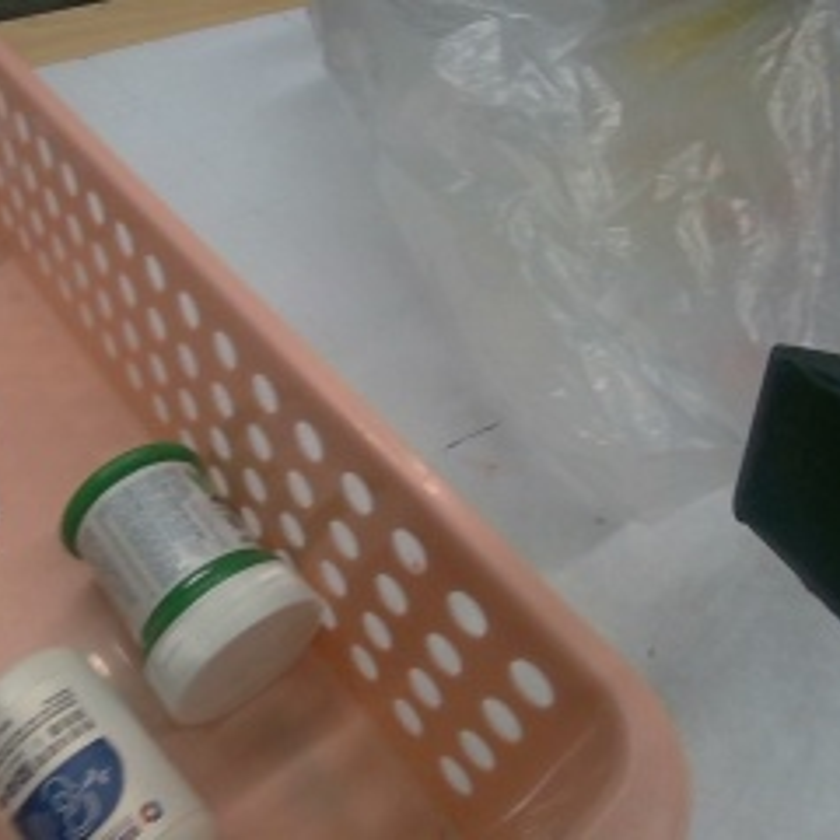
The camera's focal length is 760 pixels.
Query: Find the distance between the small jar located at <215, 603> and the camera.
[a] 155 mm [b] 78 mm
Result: a
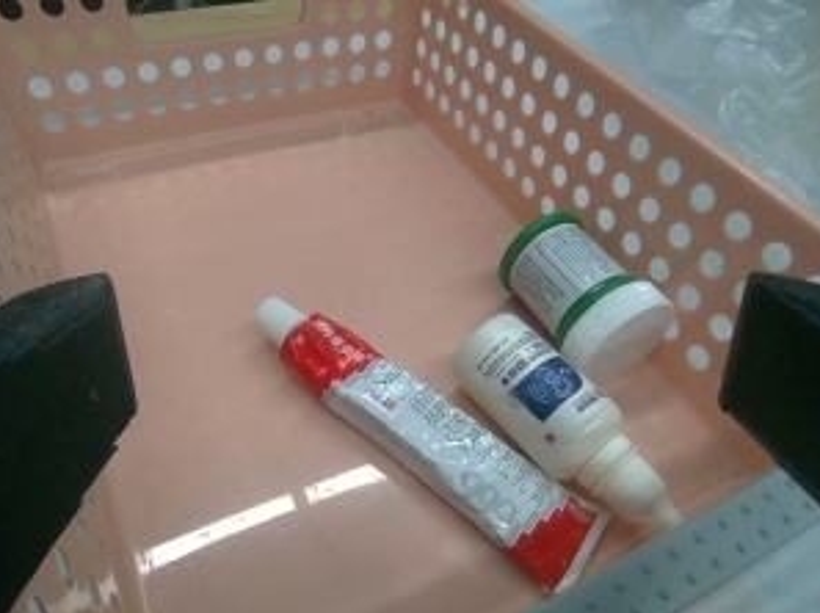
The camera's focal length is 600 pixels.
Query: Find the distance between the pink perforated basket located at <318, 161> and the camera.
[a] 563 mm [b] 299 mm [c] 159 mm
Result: b
